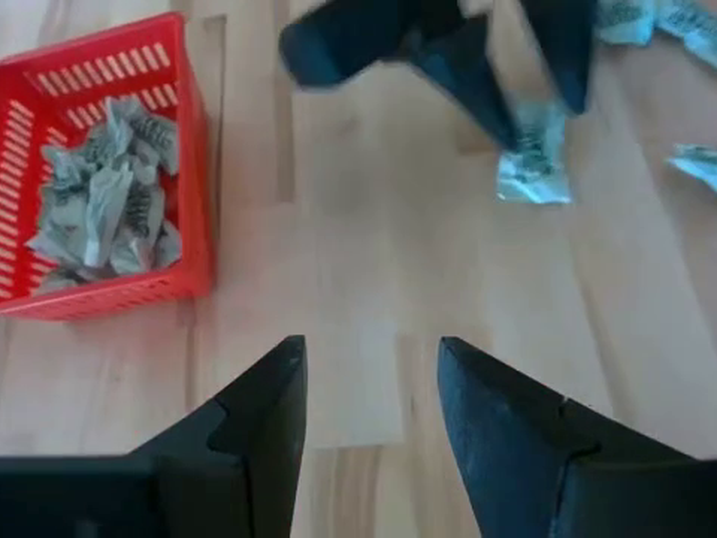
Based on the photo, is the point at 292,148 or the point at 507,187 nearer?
the point at 507,187

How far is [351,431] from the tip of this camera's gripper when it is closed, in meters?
0.117

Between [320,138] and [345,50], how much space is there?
10.3 centimetres

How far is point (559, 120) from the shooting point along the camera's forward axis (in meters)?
0.250

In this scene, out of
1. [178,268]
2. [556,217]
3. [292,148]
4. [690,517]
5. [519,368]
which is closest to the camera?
[690,517]

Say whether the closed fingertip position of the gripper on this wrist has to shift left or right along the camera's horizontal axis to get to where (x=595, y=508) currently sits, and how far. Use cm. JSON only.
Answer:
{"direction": "right", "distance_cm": 2.3}

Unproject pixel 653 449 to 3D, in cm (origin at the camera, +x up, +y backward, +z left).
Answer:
(-2.3, -6.2, -3.7)

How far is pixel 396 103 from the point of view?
0.277 m

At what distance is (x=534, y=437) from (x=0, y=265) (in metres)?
0.253

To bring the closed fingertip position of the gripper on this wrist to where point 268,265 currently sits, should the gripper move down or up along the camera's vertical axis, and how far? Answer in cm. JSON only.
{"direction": "up", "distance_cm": 2.2}

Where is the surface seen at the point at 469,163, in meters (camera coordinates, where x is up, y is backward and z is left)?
(0.055, -0.257, -0.058)

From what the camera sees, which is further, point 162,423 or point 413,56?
point 162,423

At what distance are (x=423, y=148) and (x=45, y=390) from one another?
23.5 centimetres

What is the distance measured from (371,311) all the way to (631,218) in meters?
0.130

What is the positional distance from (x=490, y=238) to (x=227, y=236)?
13.6 cm

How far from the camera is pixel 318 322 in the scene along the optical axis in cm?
23.5

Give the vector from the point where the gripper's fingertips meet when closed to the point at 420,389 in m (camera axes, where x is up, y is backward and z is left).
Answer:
(-0.034, -0.107, -0.024)

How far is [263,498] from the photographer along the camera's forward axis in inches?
2.55

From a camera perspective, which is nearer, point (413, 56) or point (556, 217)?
point (413, 56)

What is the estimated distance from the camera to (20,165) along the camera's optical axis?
250 millimetres

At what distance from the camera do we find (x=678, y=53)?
266 mm

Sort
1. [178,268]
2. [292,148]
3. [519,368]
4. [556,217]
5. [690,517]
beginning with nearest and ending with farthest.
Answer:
[690,517]
[178,268]
[519,368]
[556,217]
[292,148]

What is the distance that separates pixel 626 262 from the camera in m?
0.228

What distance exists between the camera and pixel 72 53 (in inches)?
9.87

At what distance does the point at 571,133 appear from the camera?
25.5 centimetres

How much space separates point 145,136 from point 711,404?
301mm

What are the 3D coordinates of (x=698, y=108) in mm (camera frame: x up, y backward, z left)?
(81, -252, -170)
